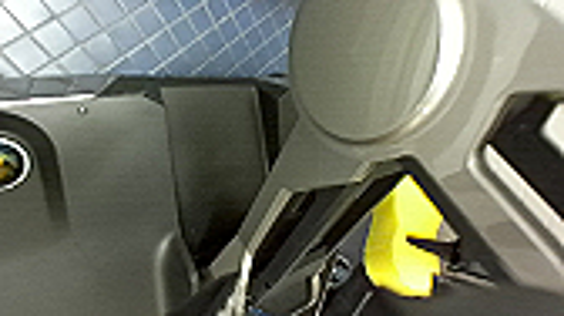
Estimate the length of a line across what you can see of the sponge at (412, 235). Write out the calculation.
Physical span ~ 10.8 cm
Edge pixels: (372, 233), (435, 237)
Span in the image = sqrt((435 - 372)**2 + (237 - 233)**2) = 63 px
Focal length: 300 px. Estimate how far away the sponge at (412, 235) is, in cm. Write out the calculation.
Distance = focal length * physical span / span in the image = 300 * 10.8 / 63 = 51.4 cm
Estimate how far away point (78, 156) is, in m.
0.326
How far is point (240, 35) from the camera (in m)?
0.734
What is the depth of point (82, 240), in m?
0.344
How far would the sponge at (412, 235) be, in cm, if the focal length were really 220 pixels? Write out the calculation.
Distance = focal length * physical span / span in the image = 220 * 10.8 / 63 = 37.7 cm
